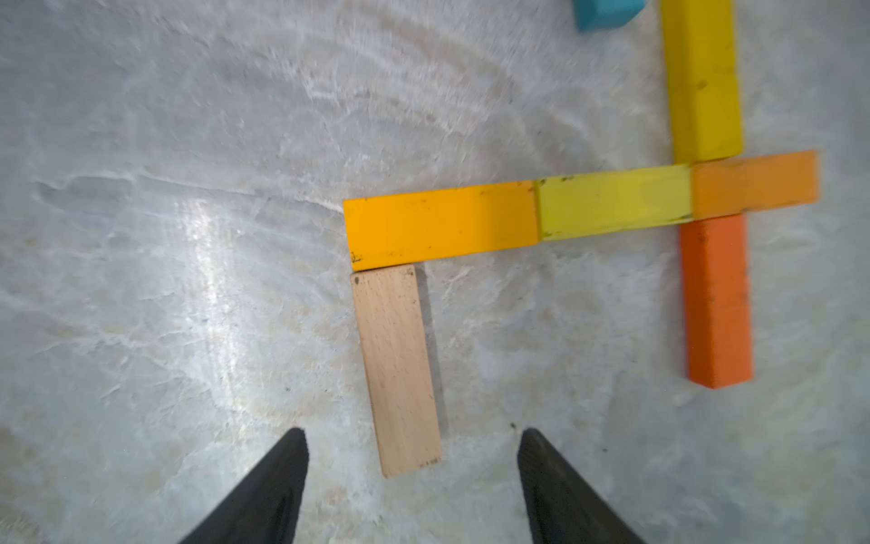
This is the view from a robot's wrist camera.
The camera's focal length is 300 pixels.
Operator: What planar nudge makes the fingers point straight at the wood block @ x=385, y=288? Use millimetres. Answer in a sentence.
Robot: Centering the claw on the wood block @ x=385, y=288 means moving it 15 millimeters to the left and 21 millimeters up.
Operator: In the end effector frame, what up/down move lines me up with the yellow block @ x=587, y=205? Use millimetres. Answer in a sentence.
Robot: On the wrist cam picture, the yellow block @ x=587, y=205 is away from where the fingers aim, vertically, by 49 millimeters up.
Operator: How far should I advance the hand so its fingertips are level with the yellow block @ x=587, y=205? Use millimetres. Answer in a sentence.
Robot: In the pointing direction, the distance still to close between the jaws and the yellow block @ x=587, y=205 is 85 millimeters.
Operator: Along the gripper's forward direction, how far do the fingertips have left to the wood block @ x=385, y=288? Use millimetres. Answer in a sentence.
Robot: Moving straight along its axis, the tool tip reaches the level of the wood block @ x=385, y=288 after 56 millimeters.
Operator: Should the TCP slide left or right to align with the yellow block @ x=587, y=205? Answer in a sentence.
Robot: Horizontally, the yellow block @ x=587, y=205 is offset from the gripper to the right.
